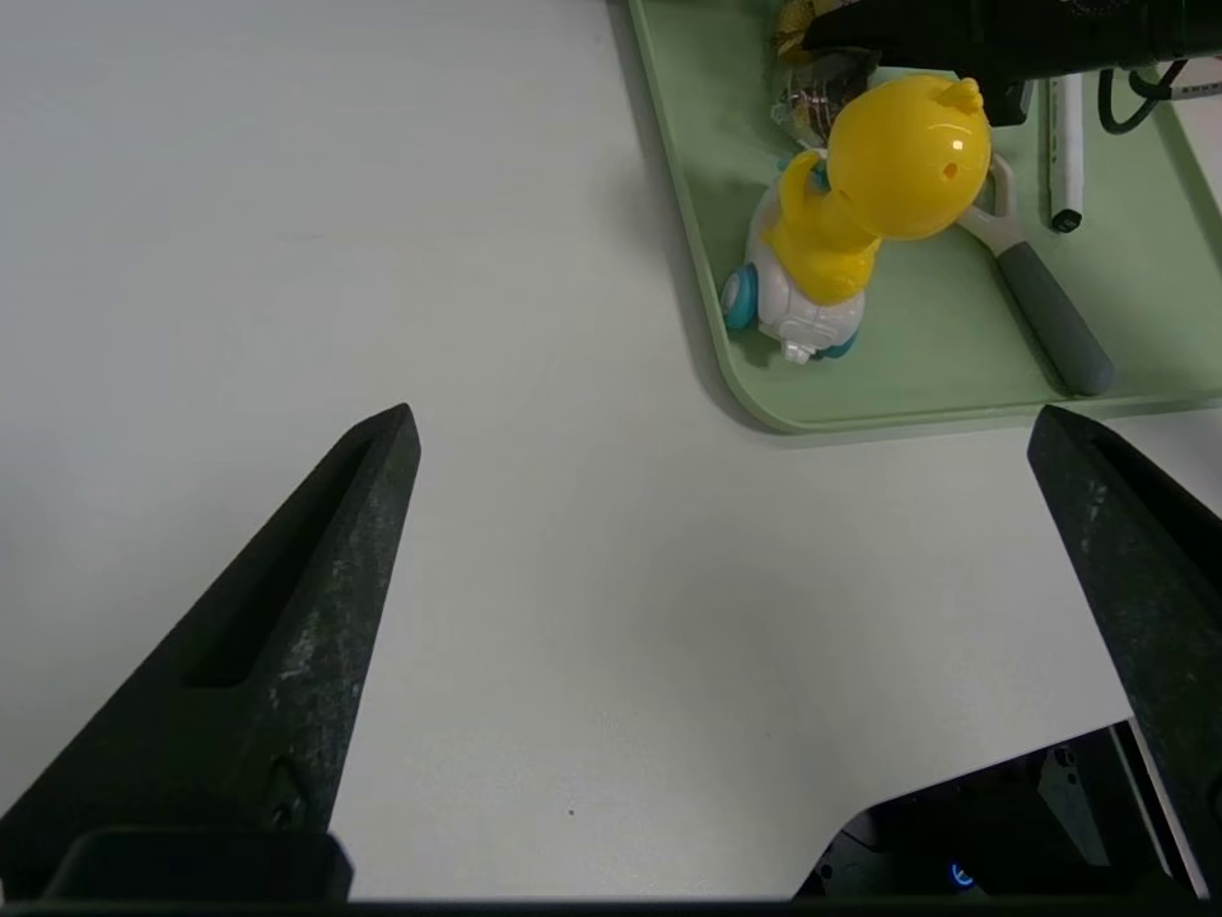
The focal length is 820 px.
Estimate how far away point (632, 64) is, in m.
0.376
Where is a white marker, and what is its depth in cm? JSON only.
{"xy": [1073, 205], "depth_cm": 44.7}
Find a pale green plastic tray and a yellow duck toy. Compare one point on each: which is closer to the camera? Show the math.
Pale green plastic tray: pixel (943, 364), depth ≈ 38.6 cm
Yellow duck toy: pixel (892, 189), depth ≈ 26.6 cm
Depths: 26.6 < 38.6
Closer to the camera: yellow duck toy
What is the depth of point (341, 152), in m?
0.306
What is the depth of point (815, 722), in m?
0.305
